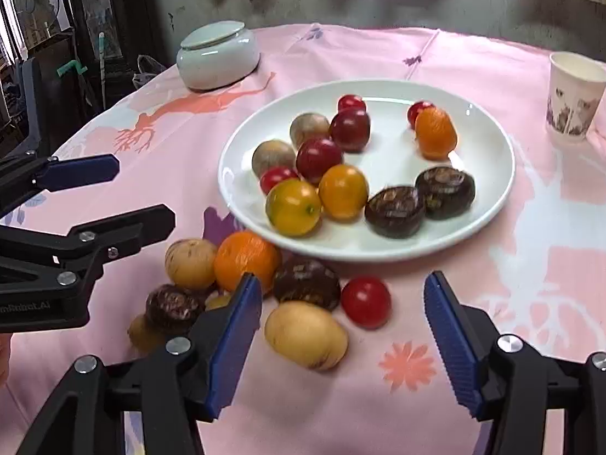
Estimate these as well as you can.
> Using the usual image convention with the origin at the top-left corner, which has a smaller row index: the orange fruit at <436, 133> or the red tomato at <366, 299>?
the orange fruit
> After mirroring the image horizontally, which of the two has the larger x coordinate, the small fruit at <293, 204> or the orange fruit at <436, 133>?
the small fruit
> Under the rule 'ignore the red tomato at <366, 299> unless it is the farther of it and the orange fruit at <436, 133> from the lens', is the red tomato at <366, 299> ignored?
yes
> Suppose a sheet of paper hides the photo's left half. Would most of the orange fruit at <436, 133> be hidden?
no
